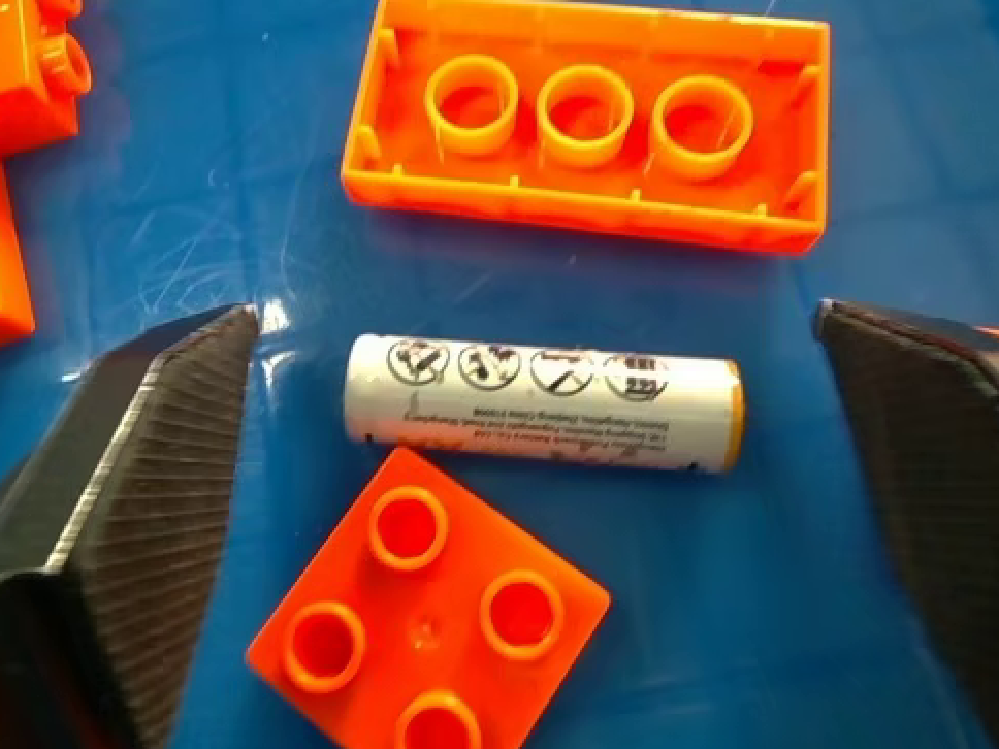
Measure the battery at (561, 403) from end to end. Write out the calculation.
Physical size: about 4.9 cm
Edge pixels: (346, 387), (741, 418)
Size in the image = sqrt((741 - 346)^2 + (418 - 387)^2) = 396 px
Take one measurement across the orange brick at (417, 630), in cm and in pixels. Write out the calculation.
Physical size: about 3.0 cm
Edge pixels: (315, 557), (537, 715)
Size in the image = sqrt((537 - 315)^2 + (715 - 557)^2) = 272 px
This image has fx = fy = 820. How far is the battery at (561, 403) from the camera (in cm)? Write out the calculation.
Depth = focal length * physical size / size in the image = 820 * 4.9 / 396 = 10.1 cm
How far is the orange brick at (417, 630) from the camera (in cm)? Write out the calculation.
Depth = focal length * physical size / size in the image = 820 * 3.0 / 272 = 9.0 cm
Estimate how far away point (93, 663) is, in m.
0.060
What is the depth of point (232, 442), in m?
0.088
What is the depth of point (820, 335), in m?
0.093
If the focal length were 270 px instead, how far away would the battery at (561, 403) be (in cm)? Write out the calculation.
Depth = focal length * physical size / size in the image = 270 * 4.9 / 396 = 3.3 cm
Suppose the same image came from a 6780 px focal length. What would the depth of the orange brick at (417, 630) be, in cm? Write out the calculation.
Depth = focal length * physical size / size in the image = 6780 * 3.0 / 272 = 74.8 cm
